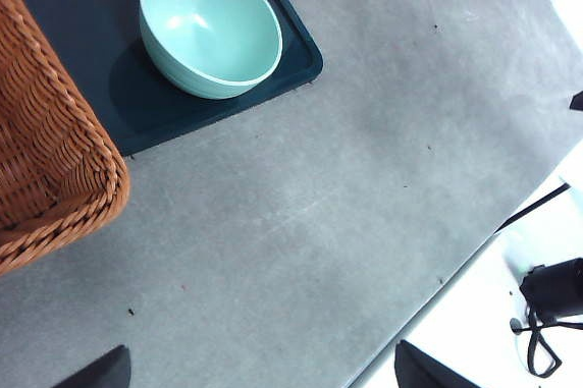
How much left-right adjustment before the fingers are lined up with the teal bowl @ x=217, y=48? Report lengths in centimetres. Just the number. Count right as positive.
-4.4
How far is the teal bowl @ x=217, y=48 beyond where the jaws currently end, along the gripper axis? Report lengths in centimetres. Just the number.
36.2
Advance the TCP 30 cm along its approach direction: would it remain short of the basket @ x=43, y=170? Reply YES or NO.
NO.
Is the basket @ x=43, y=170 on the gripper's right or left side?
left
